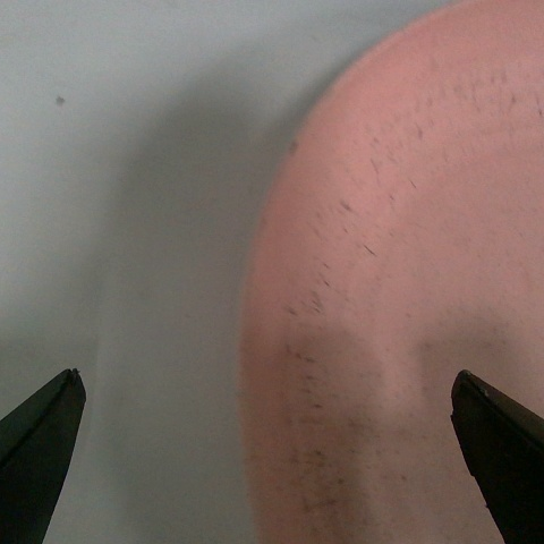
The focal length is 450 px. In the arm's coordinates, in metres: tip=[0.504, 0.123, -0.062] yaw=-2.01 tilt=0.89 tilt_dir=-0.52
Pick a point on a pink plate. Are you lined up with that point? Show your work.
Pink plate: pixel (417, 249)
Spot straight below the gripper: (256, 373)
Error right in the picture ≈ 0.051 m
Error up in the picture ≈ 0.039 m
Picture right, in the arm's axes = (cos(yaw), sin(yaw)) = (cos(-2.01), sin(-2.01)) = (-0.425, -0.905)
Picture up, in the arm's axes = (-sin(yaw), cos(yaw)) = (0.905, -0.425)
Move = error right × picture right + error up × picture up = 0.051 × (-0.425, -0.905) + 0.039 × (0.905, -0.425) = (0.014, -0.063) m
Target = tip + move = (0.504, 0.123) + (0.014, -0.063) = (0.518, 0.060) m
Length of the move = √(0.014² + (-0.063)²) = 0.065 m
Lined up (within 0.02 m)? 0.065 ≥ 0.02, so no
